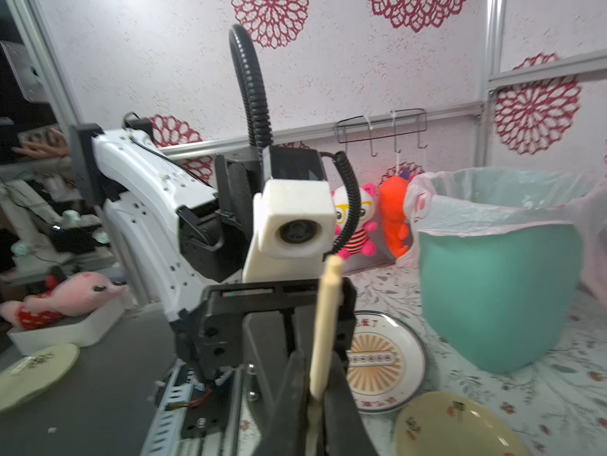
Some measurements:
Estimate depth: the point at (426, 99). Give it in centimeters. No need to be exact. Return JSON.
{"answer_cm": 67}
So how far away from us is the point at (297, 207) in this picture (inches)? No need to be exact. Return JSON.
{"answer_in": 4}
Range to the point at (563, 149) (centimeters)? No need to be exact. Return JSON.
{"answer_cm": 53}
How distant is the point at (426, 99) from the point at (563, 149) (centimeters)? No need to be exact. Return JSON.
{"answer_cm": 32}
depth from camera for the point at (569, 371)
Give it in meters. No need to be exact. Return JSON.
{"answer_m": 0.38}
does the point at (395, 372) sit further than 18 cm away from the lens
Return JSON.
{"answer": true}
